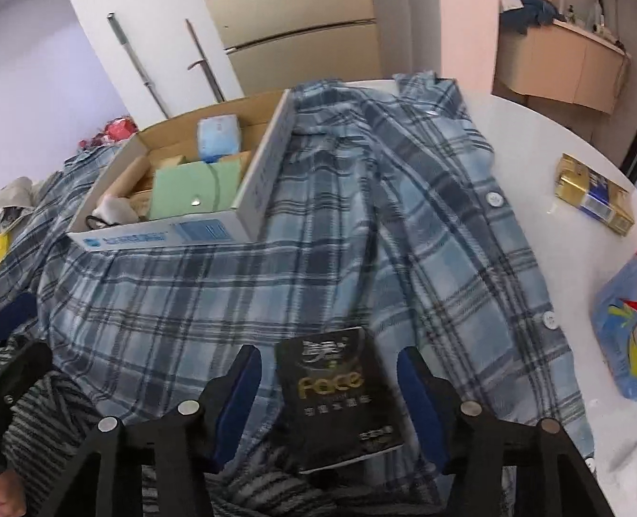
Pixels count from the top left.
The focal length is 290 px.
Operator: Of the two, point column 216, row 350 and point column 421, row 501, which is closest to the camera?
Robot: Point column 421, row 501.
Operator: Of the two, point column 282, row 111 and point column 398, row 342, which is closest to the camera?
Robot: Point column 398, row 342.
Operator: Of the two, point column 214, row 115 and point column 491, row 353, which is closest to the camera?
Robot: Point column 491, row 353.
Operator: Point column 216, row 350 from point column 491, row 353, distance?
Robot: ~6.3 inches.
